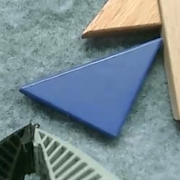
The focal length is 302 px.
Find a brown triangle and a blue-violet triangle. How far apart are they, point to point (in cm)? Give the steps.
Brown triangle: pixel (131, 2), depth ≈ 13.2 cm
Blue-violet triangle: pixel (101, 90), depth ≈ 13.0 cm
Difference across the image ≈ 4.0 cm
Depth difference = 13.2 − 13.0 = 0.2 cm
Straight-line distance = √(difference across the image² + depth difference²) = √(4.0² + 0.2²) = 4.0 cm
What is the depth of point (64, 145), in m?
0.11
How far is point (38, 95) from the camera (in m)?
0.13
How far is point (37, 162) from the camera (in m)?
0.12
